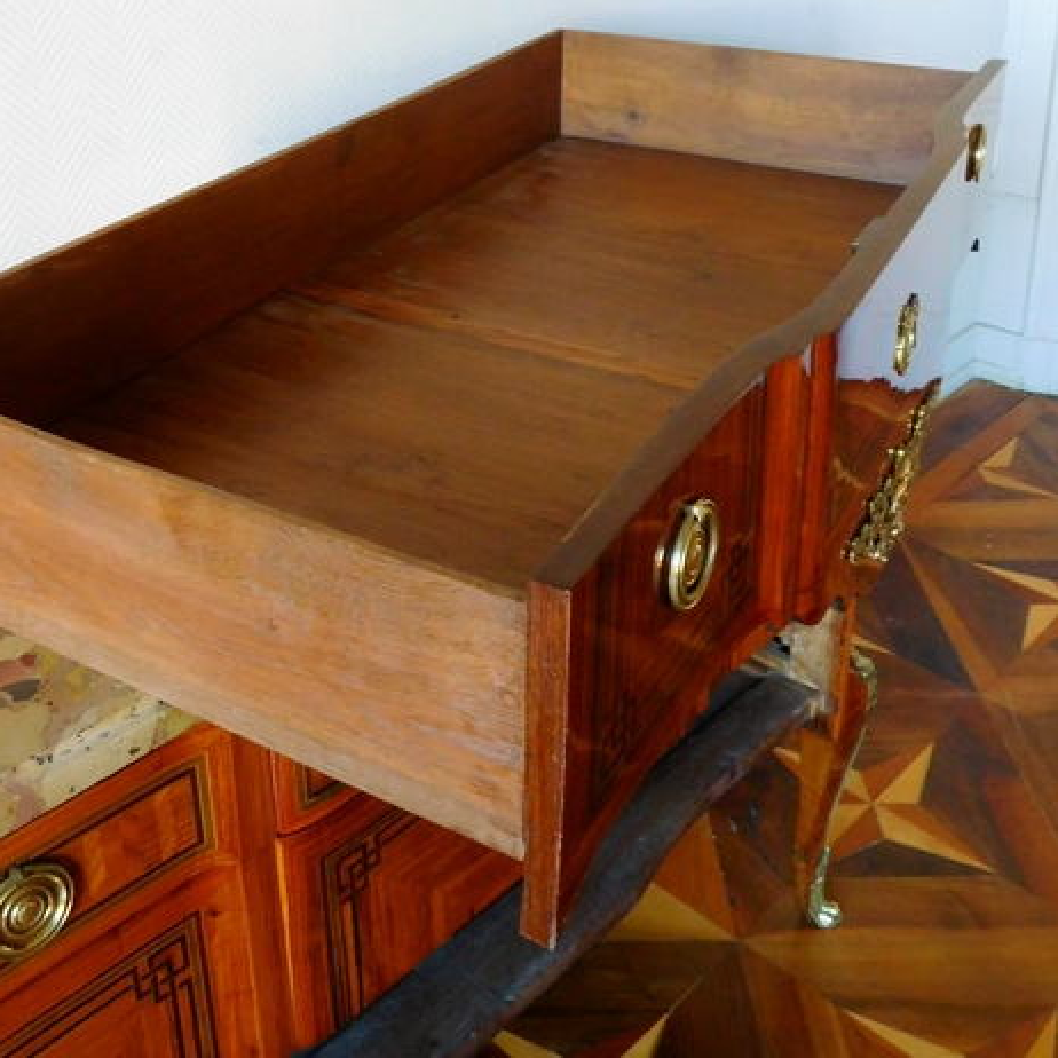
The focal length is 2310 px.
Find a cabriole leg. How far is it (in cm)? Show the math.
Pixel: (827, 749)
Edges: (814, 924), (839, 612)
Size in pixels = sqrt((839 - 814)^2 + (924 - 612)^2) = 313 px
Real size: about 29.8 cm
Distance from the camera = focal length * real size / size in pixels = 2310 * 29.8 / 313 = 219.9 cm
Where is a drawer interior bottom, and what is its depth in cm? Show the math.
Pixel: (493, 351)
Edges: (60, 433), (891, 193)
Size in pixels = sqrt((891 - 60)^2 + (433 - 193)^2) = 865 px
Real size: about 66.8 cm
Distance from the camera = focal length * real size / size in pixels = 2310 * 66.8 / 865 = 178.4 cm
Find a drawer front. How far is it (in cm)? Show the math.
Pixel: (646, 656)
Edges: (523, 926), (761, 385)
Size in pixels = sqrt((761 - 523)^2 + (926 - 385)^2) = 591 px
Real size: about 35.3 cm
Distance from the camera = focal length * real size / size in pixels = 2310 * 35.3 / 591 = 138.0 cm
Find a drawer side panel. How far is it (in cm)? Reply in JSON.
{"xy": [195, 598], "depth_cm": 138.3}
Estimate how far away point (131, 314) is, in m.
1.71
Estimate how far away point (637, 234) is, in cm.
200.1
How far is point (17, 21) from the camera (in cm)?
183.9
